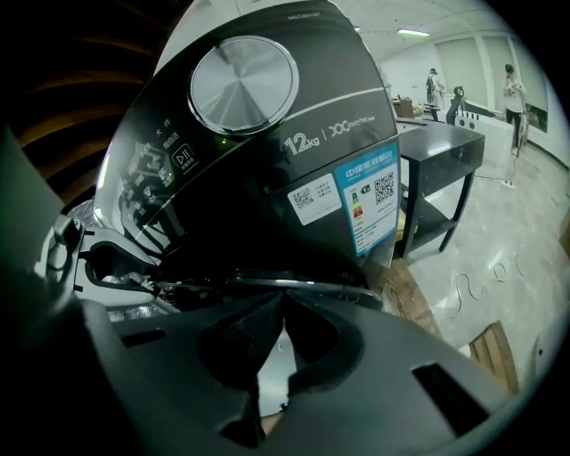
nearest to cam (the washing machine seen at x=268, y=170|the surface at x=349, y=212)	washing machine seen at x=268, y=170
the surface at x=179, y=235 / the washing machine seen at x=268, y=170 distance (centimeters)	11.2
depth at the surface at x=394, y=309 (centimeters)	46.1
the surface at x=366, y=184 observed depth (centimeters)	10.3
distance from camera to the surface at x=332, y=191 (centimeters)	10.4
